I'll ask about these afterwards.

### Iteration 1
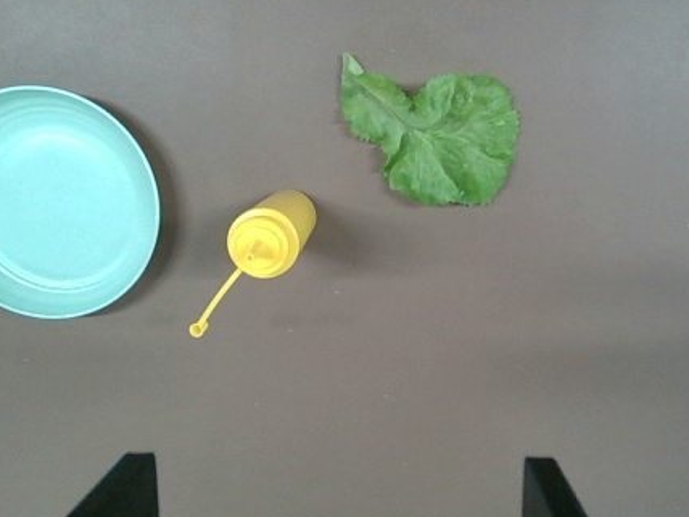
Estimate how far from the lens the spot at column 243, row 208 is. About 557 mm.
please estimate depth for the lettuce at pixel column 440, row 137 It's about 523 mm away.
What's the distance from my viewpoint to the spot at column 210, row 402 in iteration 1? 601 mm from the camera.

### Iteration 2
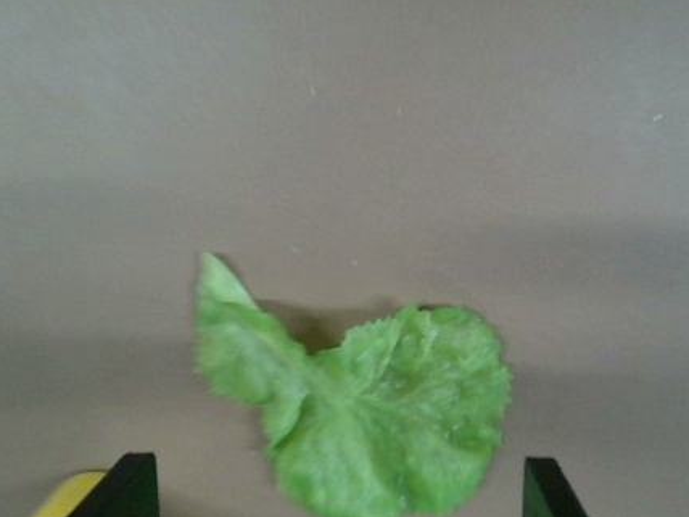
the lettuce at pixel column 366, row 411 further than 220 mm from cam Yes.

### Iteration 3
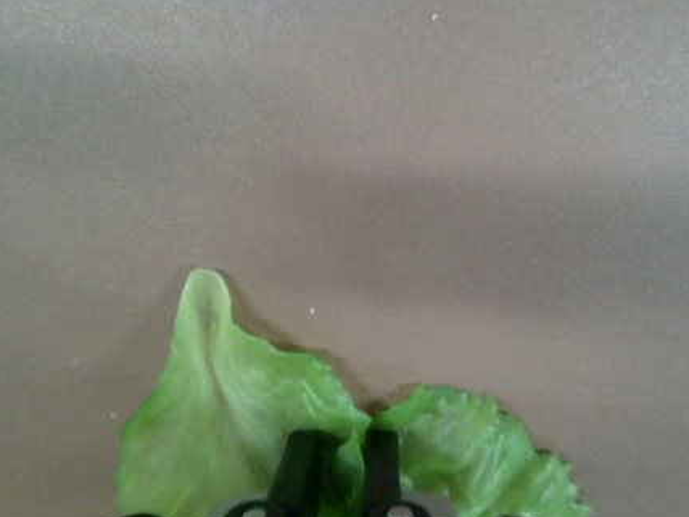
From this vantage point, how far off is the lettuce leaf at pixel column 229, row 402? Its depth is about 153 mm.

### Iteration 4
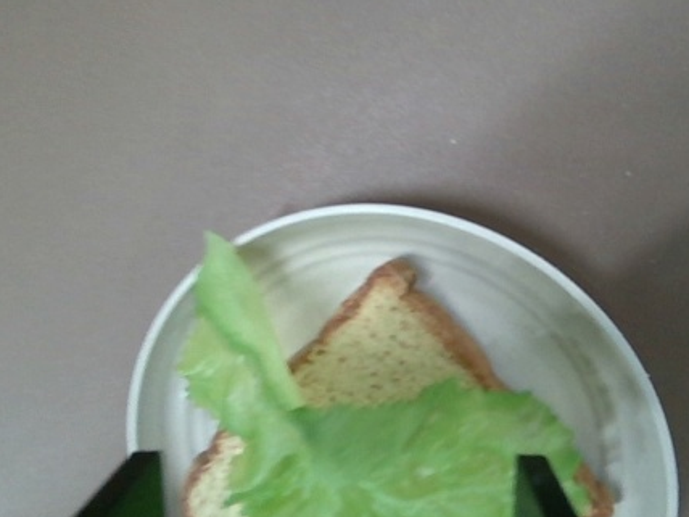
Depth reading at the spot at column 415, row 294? The spot at column 415, row 294 sits about 215 mm away.
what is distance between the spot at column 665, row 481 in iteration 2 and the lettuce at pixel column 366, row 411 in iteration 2 Around 159 mm, point to point.

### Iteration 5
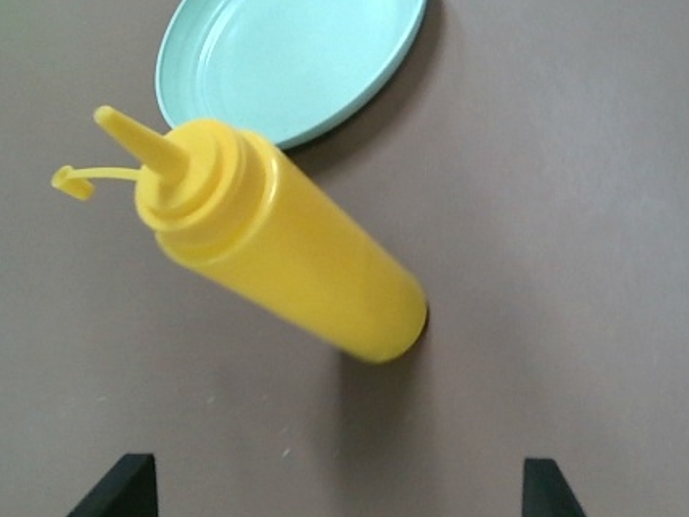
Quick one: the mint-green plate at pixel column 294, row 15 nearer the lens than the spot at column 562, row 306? No.
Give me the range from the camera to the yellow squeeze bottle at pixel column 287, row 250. I'd say 199 mm.

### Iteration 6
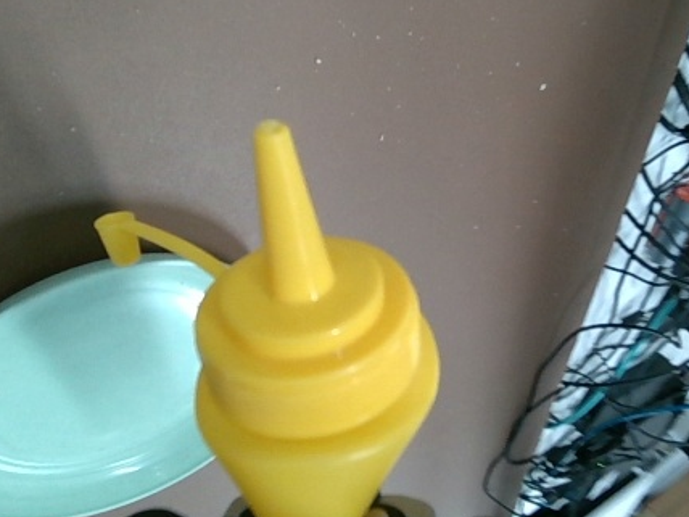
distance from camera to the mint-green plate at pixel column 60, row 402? Looks like 354 mm.
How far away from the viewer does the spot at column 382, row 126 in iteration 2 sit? I'd estimate 280 mm.
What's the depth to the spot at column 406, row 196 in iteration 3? Close to 144 mm.
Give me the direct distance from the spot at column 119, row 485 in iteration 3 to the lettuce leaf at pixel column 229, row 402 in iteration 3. Close to 38 mm.
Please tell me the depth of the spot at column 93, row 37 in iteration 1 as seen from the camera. It's about 533 mm away.
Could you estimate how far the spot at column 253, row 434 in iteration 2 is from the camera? Roughly 312 mm from the viewpoint.
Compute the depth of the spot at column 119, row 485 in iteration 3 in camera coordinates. Looks like 162 mm.
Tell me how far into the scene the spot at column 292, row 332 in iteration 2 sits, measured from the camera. Approximately 300 mm.
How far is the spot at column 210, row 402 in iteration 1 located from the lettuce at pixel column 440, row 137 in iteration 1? Around 325 mm.
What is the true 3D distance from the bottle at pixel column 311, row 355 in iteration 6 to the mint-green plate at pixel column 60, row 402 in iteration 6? About 311 mm apart.
